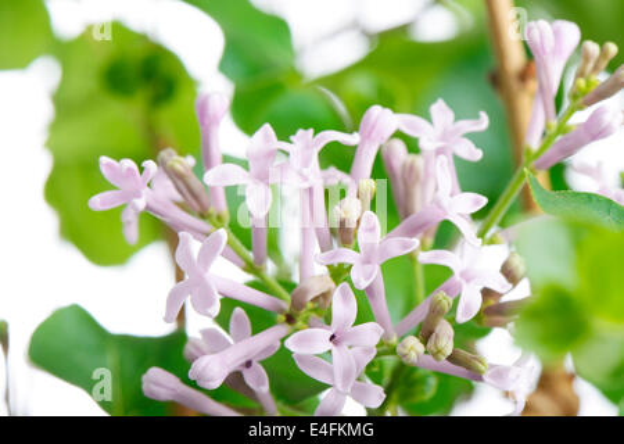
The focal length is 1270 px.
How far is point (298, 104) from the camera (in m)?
0.170
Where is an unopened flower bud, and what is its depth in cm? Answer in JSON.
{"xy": [185, 181], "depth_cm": 13.8}
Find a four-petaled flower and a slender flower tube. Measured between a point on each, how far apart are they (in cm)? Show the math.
Four-petaled flower: pixel (339, 337), depth ≈ 12.4 cm
Slender flower tube: pixel (253, 183), depth ≈ 13.1 cm
Offset in the image plane ≈ 1.8 cm
Depth offset = 13.1 - 12.4 = 0.7 cm
Total distance = √(offset in the image plane² + depth offset²) = √(1.8² + 0.7²) = 1.9 cm
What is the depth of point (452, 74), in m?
0.191
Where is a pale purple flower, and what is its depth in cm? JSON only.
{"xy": [548, 68], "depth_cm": 14.4}
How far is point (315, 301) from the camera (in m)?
0.132
